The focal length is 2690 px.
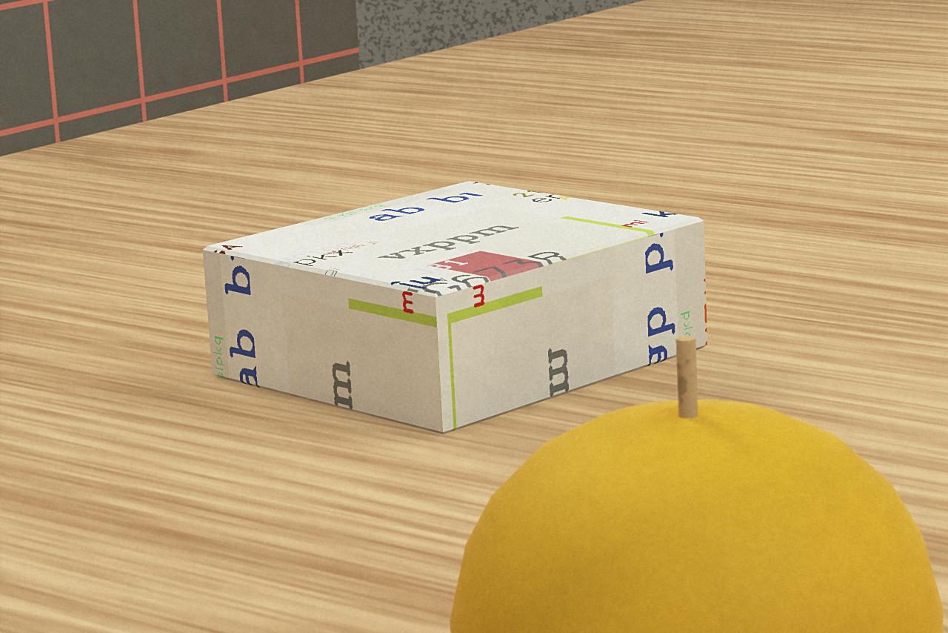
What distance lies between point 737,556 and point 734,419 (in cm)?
2.5

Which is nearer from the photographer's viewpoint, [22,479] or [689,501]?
[689,501]

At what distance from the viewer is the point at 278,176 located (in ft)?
2.623

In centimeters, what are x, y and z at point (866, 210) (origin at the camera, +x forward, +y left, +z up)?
(71.5, -10.4, 2.8)

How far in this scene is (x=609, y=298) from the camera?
1.854 feet

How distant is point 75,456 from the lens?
1.758ft

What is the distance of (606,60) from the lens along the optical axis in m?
0.975

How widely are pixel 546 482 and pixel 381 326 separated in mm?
211

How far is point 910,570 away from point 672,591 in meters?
0.033

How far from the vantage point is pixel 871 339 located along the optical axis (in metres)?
0.590

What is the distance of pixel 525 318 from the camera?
0.548m

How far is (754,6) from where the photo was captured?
108.7cm

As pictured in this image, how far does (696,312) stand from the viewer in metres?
0.586

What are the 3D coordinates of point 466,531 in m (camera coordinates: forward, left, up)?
(0.480, 0.001, -0.038)

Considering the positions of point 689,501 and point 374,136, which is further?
point 374,136

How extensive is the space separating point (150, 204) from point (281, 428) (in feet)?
0.770

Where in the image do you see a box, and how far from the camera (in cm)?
[455, 302], 53.3 cm

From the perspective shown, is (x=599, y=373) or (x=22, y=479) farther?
(x=599, y=373)
